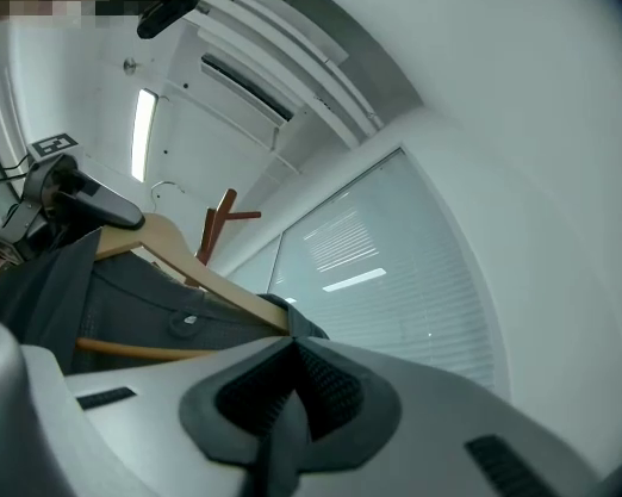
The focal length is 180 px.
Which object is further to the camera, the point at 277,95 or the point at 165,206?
the point at 165,206

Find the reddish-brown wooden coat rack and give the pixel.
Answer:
[222, 215]

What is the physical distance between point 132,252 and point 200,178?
2.21 m

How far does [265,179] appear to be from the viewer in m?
1.94

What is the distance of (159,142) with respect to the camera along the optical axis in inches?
55.38

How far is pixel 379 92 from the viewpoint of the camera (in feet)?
3.78

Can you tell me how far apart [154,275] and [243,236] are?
1660 mm

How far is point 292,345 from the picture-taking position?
0.10m

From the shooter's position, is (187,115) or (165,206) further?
(165,206)

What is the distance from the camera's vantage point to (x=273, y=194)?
1.66 metres

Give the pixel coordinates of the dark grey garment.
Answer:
(140,303)

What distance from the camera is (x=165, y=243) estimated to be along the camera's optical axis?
0.15 meters

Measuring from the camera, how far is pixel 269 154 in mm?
1726

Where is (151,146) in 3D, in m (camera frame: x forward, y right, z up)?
(1.415, -1.766, 1.168)

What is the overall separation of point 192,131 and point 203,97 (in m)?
0.38

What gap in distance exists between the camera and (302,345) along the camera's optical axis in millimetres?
93

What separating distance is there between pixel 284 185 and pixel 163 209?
1.94 metres

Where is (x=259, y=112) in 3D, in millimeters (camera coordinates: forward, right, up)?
(1216, -403, 1107)
